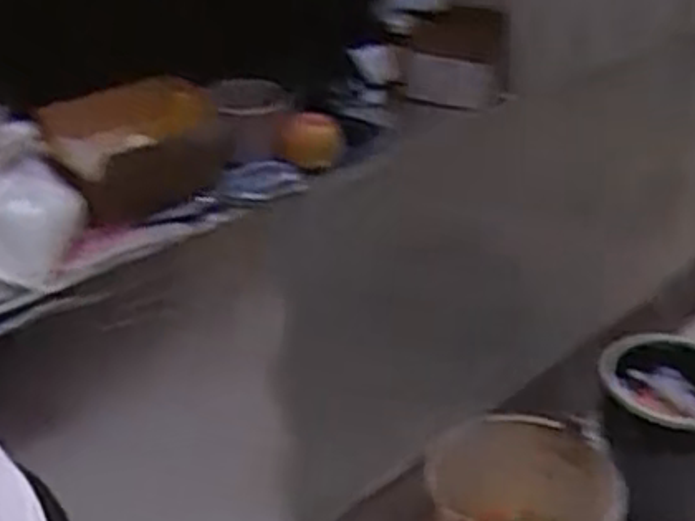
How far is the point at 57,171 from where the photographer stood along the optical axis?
3.430 feet

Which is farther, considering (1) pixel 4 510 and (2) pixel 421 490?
(2) pixel 421 490

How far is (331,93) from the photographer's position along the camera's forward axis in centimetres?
128.8

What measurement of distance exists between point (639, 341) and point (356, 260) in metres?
0.566

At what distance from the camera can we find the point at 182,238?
105.6 centimetres

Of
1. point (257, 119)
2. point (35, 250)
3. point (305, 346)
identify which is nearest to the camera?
point (35, 250)

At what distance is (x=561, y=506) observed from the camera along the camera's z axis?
1.572 m

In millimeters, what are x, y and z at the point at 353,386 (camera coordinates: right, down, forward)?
(12, 220, 1626)

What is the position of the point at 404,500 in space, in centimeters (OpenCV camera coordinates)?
(9.4, 39.4, 151.5)

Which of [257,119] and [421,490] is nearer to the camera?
[257,119]

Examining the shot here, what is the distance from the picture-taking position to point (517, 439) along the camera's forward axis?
154.5cm

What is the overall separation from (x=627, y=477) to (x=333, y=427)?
521mm

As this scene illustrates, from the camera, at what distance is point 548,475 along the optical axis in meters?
1.537

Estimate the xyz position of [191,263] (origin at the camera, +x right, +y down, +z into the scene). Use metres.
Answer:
(-0.170, 0.004, 1.063)

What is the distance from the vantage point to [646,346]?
1.588 metres

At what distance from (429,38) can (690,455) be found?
0.798 m

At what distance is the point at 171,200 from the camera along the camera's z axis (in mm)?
1076

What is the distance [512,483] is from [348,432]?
30.3cm

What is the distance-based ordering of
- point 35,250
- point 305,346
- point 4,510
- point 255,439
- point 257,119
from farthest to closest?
point 305,346
point 255,439
point 257,119
point 35,250
point 4,510

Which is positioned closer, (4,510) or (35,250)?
(4,510)

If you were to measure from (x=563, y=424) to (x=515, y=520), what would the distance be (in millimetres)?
236

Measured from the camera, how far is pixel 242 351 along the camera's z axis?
1.276 meters

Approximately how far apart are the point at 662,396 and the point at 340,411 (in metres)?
0.573
